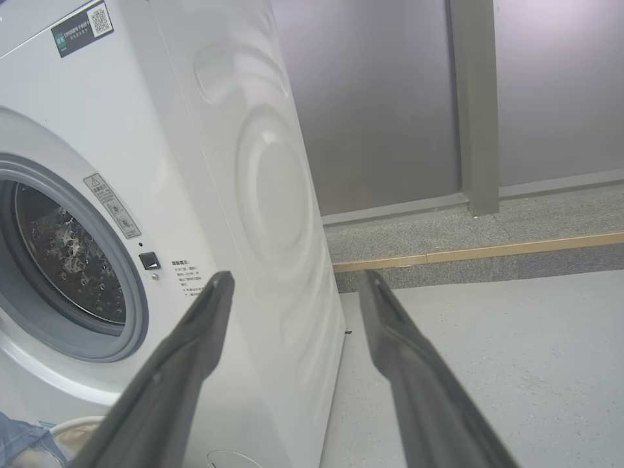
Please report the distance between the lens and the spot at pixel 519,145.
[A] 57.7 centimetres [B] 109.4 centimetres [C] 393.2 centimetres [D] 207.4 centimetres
B
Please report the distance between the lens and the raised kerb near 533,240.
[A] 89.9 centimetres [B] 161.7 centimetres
A
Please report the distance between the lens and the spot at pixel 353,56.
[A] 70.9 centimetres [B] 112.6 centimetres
B
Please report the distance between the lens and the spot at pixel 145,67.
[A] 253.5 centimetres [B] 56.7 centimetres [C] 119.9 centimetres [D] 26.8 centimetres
D
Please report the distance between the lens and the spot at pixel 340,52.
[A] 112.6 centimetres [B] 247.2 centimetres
A
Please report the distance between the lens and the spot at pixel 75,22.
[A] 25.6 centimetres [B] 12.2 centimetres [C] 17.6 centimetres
A
